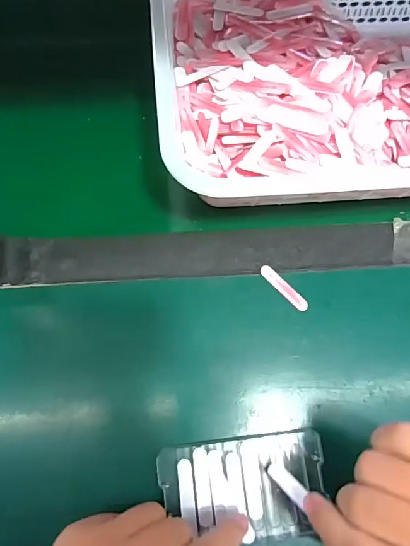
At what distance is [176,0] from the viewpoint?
38.0cm

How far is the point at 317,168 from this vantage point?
0.319 m

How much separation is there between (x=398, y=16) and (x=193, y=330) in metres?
0.410

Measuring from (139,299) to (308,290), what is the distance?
14.4 centimetres

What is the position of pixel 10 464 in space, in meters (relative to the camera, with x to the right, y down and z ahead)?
(-0.144, 0.143, 0.290)

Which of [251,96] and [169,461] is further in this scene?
[251,96]

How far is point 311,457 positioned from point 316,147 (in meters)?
0.244

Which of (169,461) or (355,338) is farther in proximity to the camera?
(355,338)

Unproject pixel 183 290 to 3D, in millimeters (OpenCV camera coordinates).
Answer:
(-18, 15, 329)

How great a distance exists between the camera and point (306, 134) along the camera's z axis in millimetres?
320

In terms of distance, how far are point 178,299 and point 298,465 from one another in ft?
0.509

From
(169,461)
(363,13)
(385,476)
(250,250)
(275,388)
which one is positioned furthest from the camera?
(363,13)

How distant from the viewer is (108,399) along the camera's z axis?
0.309 m

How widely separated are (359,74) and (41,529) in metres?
0.436

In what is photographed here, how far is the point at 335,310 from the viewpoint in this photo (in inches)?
13.13

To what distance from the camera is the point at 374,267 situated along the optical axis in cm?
34.6

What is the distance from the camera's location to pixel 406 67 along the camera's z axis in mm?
408

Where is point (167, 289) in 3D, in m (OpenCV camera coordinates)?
(-0.031, 0.014, 0.328)

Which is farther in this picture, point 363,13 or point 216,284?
point 363,13

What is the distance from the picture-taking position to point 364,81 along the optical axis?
34.2 centimetres

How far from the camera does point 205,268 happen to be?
0.342m

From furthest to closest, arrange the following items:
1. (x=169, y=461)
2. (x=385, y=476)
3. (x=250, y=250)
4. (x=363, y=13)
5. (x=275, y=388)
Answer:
(x=363, y=13) → (x=250, y=250) → (x=275, y=388) → (x=169, y=461) → (x=385, y=476)
